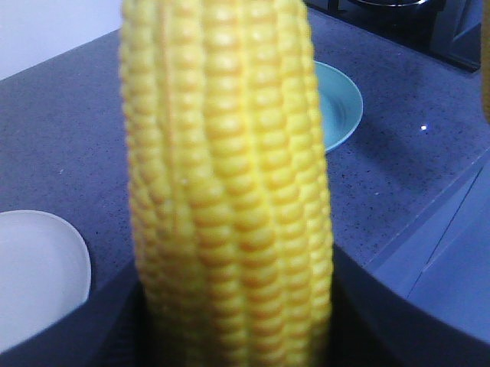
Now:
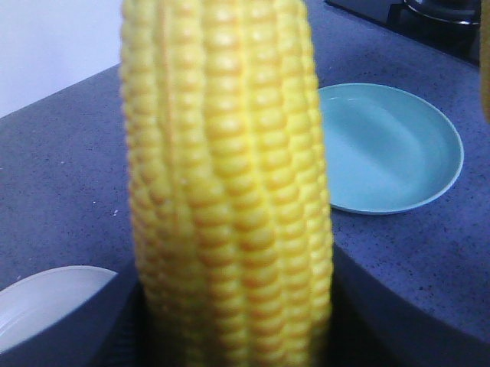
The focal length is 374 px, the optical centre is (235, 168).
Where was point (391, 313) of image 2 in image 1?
on the gripper
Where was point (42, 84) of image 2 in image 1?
[11, 68]
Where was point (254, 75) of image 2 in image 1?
moved
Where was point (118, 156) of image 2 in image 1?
[76, 130]
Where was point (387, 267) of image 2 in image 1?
hidden
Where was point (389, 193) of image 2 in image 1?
hidden
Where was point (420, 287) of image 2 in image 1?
hidden
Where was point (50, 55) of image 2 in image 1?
[18, 40]
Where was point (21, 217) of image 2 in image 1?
out of view
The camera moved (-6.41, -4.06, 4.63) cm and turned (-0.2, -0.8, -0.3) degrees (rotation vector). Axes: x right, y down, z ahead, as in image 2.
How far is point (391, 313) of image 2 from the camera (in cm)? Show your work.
In image 1: it moves with the camera, so can't triangulate
Estimated depth ≈ 7.8 cm
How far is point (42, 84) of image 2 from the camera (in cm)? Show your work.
In image 1: (11, 68)
Lens distortion: small
With the camera's turn undone = (11, 68) rotated by (0.2, 0.8, 0.3) degrees = (18, 66)
Shift in x = 18 − 42 = -24 px
Pixels from centre = 18 − 235 = -217 px
Depth = (focal length × move right − pixels from centre × move ahead) / shift = (374 × (-6.41) − (-217) × 4.63) / (-24) = (-2397.34 − (-1004.71)) / (-24) = -1392.63 / (-24) = 58.0 cm
